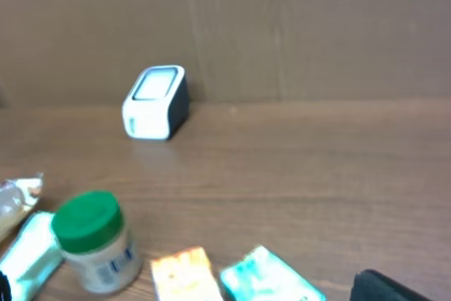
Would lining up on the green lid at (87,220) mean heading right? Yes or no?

no

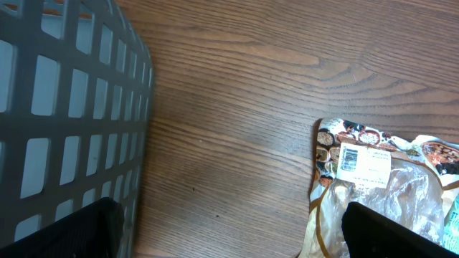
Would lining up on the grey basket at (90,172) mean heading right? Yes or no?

no

